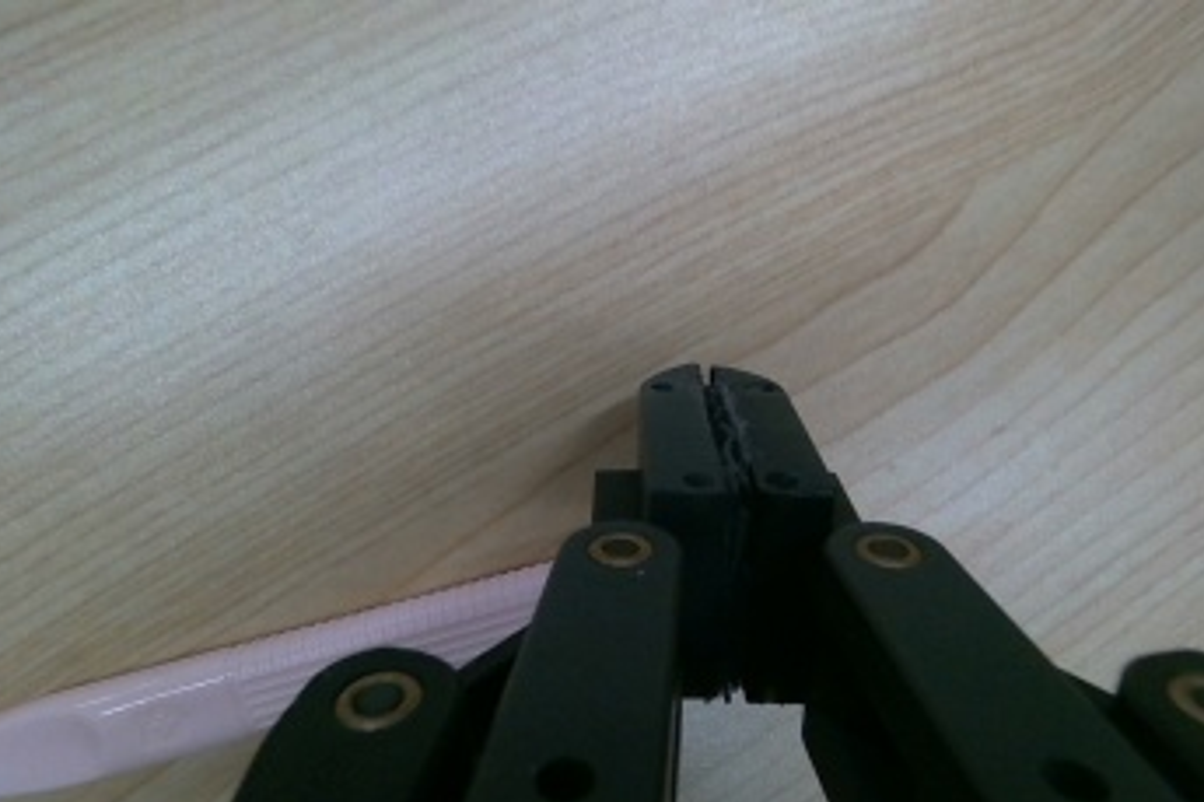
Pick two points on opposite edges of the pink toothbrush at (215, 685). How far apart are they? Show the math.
Physical size: about 1.3 cm
Edges: (207, 652), (230, 740)
Size in pixels = sqrt((230 - 207)^2 + (740 - 652)^2) = 91 px
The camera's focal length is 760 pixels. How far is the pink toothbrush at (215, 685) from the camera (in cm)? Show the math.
Distance from the camera = focal length * physical size / size in pixels = 760 * 1.3 / 91 = 10.9 cm
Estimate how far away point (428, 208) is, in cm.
10.2
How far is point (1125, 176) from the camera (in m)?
0.120
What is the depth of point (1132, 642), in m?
0.130
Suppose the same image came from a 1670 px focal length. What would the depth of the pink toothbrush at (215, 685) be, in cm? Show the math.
Distance from the camera = focal length * physical size / size in pixels = 1670 * 1.3 / 91 = 23.9 cm
